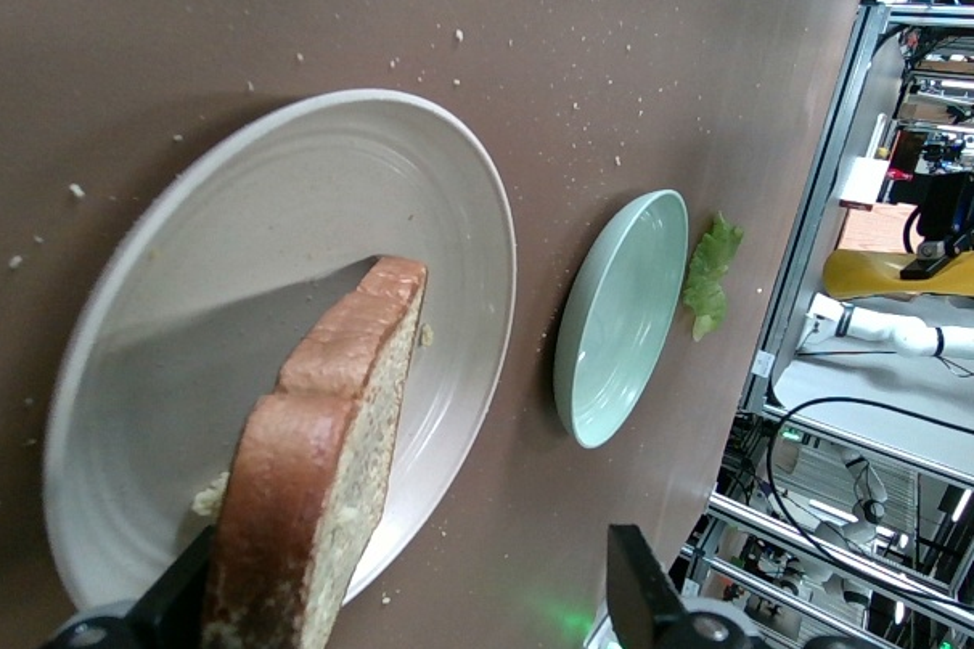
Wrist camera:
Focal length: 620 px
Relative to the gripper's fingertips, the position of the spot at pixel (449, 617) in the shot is lower.
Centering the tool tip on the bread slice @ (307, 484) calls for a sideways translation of 2cm to the left.
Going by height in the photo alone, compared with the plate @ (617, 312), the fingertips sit lower.
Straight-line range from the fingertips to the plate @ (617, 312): 37cm.
